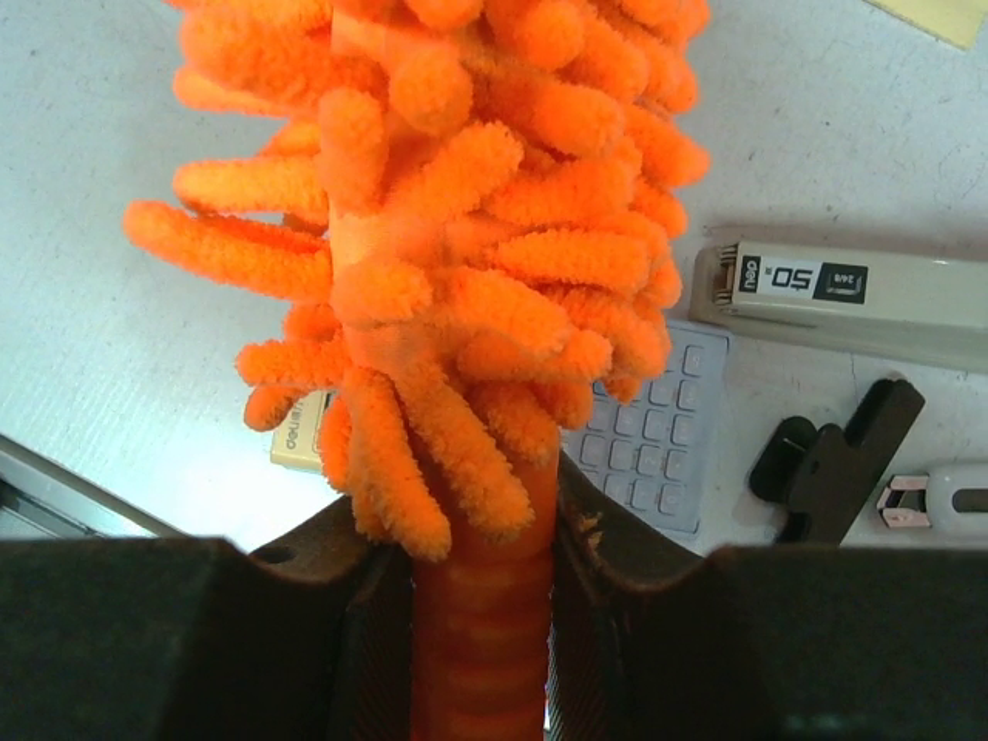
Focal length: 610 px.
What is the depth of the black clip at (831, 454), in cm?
23.4
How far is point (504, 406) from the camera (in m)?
0.086
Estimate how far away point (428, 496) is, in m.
0.081
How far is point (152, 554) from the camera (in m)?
0.034
